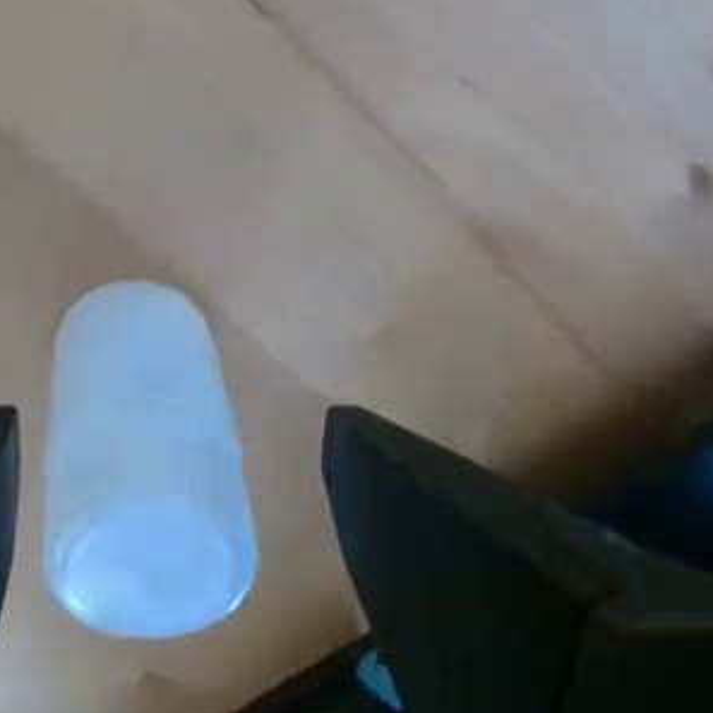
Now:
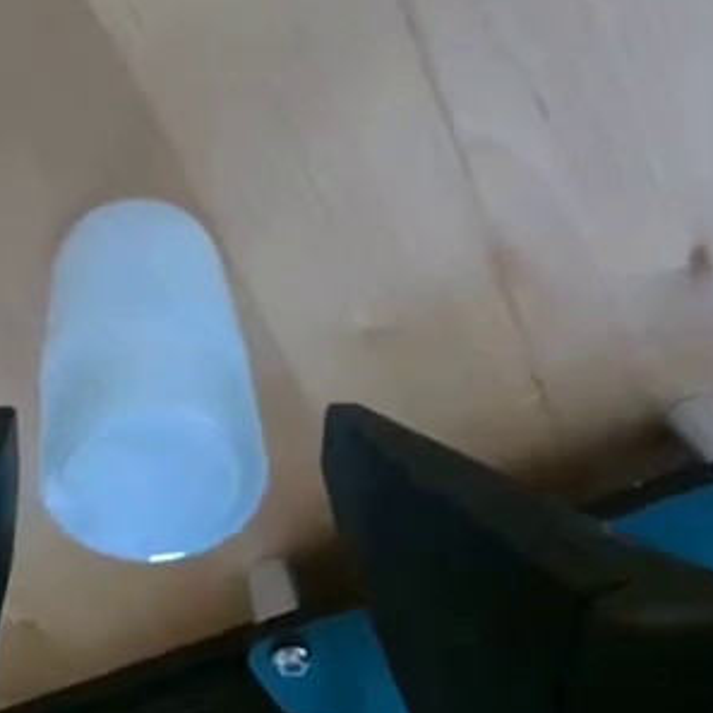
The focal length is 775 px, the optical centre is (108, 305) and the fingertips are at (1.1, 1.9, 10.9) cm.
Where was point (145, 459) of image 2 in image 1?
[143, 549]
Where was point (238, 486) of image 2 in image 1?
[230, 560]
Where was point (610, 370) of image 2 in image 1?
[651, 307]
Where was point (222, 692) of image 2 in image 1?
out of view
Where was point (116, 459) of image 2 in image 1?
[117, 552]
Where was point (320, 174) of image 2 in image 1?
[272, 208]
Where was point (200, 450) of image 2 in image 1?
[190, 533]
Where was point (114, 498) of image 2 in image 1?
[122, 594]
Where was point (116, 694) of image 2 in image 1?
out of view
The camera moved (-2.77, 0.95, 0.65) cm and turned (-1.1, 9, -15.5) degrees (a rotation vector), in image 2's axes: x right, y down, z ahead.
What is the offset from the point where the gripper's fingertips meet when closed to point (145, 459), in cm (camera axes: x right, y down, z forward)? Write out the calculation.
Match in image 1: (143, 549)
Lens distortion: small
Corrected for the turn = (143, 549) rotated by (1.1, -9, 15.5) degrees = (-43, 520)
Parallax in x = -43 − 145 = -188 px
Pixels from centre = -43 − 108 = -151 px
Depth = (focal length × move right − pixels from centre × move ahead) / parallax = (775 × (-2.77) − (-151) × 0.65) / (-188) = (-2146.75 − (-98.15)) / (-188) = -2048.6 / (-188) = 10.9 cm
Right of the camera = (x − centre x) × depth / focal length = (145 − 108) × 10.9 / 775 = 0.5 cm
Down from the camera = (y − centre y) × depth / focal length = (459 − 305) × 10.9 / 775 = 2.2 cm
From the fingertips = (right, down, depth) − fingertips = (0.5, 2.2, 10.9) − (1.1, 1.9, 10.9) = (-0.6, 0.3, 0.0) cm
If I closed now, would that point be between the fingertips? yes
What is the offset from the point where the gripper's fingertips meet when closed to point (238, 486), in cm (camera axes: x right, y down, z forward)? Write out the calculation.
Match in image 1: (230, 560)
Lens distortion: small
Corrected for the turn = (230, 560) rotated by (1.1, -9, 15.5) degrees = (39, 549)
Parallax in x = 39 − 238 = -199 px
Pixels from centre = 39 − 108 = -69 px
Depth = (focal length × move right − pixels from centre × move ahead) / parallax = (775 × (-2.77) − (-69) × 0.65) / (-199) = (-2146.75 − (-44.85)) / (-199) = -2101.9 / (-199) = 10.6 cm
Right of the camera = (x − centre x) × depth / focal length = (238 − 108) × 10.6 / 775 = 1.8 cm
Down from the camera = (y − centre y) × depth / focal length = (486 − 305) × 10.6 / 775 = 2.5 cm
From the fingertips = (right, down, depth) − fingertips = (1.8, 2.5, 10.6) − (1.1, 1.9, 10.9) = (0.7, 0.6, -0.3) cm
If I closed now, would that point be between the fingertips? yes
